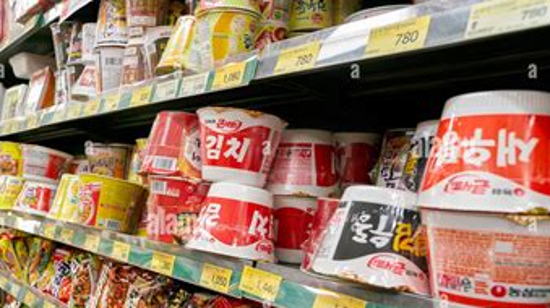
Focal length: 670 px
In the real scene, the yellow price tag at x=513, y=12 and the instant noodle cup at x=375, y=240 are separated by 23.4 centimetres, point to point.
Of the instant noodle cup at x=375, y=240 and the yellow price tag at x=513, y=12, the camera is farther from the instant noodle cup.
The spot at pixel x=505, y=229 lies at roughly 57.7 centimetres from the camera.
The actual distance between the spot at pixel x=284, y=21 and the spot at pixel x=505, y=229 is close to 42.0 centimetres.
